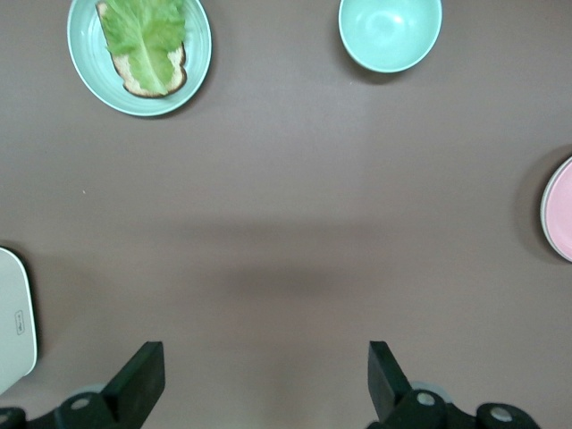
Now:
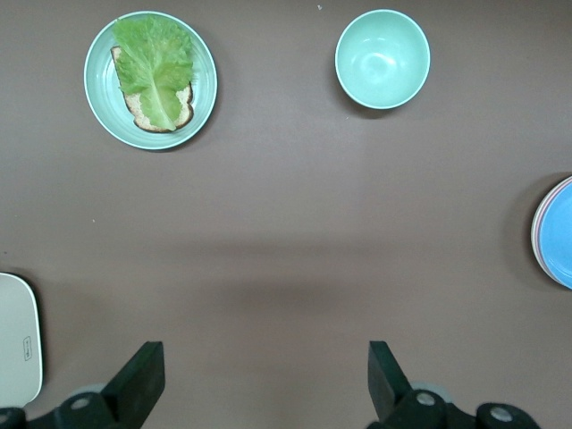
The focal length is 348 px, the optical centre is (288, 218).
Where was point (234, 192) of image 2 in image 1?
[230, 162]
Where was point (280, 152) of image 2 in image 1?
[279, 120]
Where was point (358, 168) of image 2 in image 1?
[362, 137]
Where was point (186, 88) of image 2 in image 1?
[178, 48]
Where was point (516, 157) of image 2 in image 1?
[529, 127]
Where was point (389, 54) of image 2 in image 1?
[396, 12]
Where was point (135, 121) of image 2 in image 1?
[124, 84]
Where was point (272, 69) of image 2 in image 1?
[270, 29]
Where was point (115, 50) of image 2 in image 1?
[101, 6]
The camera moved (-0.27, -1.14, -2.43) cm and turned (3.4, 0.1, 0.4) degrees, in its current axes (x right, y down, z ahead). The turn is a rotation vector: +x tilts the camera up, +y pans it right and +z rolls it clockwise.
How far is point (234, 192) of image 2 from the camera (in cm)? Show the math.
Match in image 1: (230, 162)
Lens distortion: small
With the camera's turn undone = (230, 162) rotated by (-3.4, -0.1, -0.4) degrees = (230, 183)
Disparity in y = 183 - 192 = -9 px, too small to triangulate
Depth by eye ≈ 56.1 cm
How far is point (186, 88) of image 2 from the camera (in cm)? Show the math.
Match in image 1: (178, 48)
Lens distortion: small
With the camera's turn undone = (178, 48) rotated by (-3.4, -0.1, -0.4) degrees = (179, 74)
Disparity in y = 74 - 88 = -14 px
Pixels from centre = 74 - 218 = -144 px
Depth = (focal length * move down - pixels from centre * move ahead) / disparity = (348 * (-1.14) - (-144) * (-2.43)) / (-14) = (-396.72 - 349.92) / (-14) = -746.64 / (-14) = 53.3 cm
